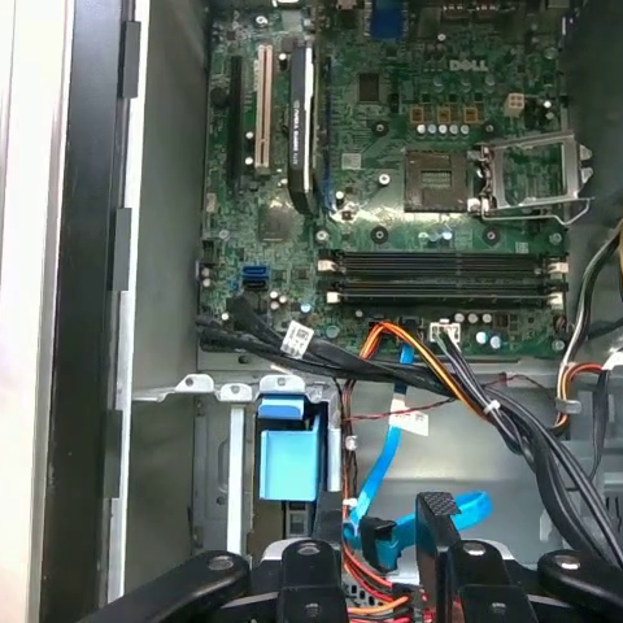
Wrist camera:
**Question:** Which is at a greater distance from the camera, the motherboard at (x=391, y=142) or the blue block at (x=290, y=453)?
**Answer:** I think the motherboard.

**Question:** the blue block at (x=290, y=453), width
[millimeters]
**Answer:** Roughly 23 mm.

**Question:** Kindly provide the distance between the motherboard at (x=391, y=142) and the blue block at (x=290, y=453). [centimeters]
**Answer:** They're about 24 cm apart.

